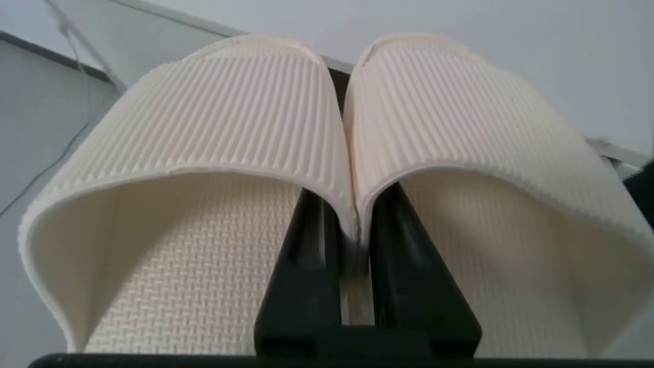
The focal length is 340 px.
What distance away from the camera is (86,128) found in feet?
4.13

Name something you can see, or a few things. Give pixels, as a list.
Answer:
- cream slippers [236, 123]
